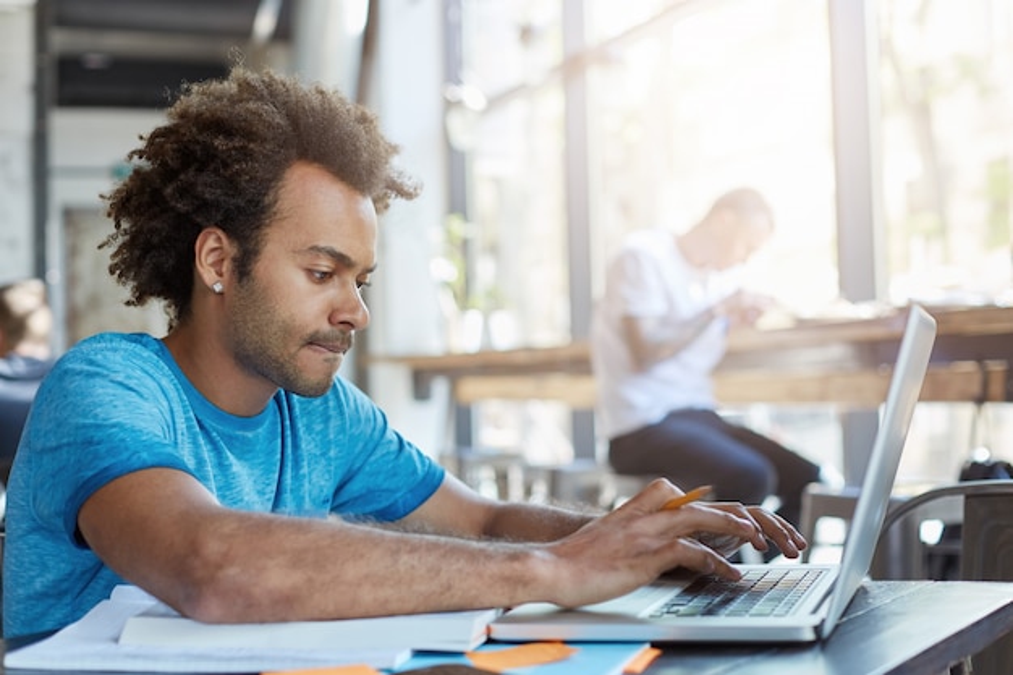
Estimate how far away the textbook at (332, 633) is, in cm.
97.3
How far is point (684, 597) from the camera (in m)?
1.008
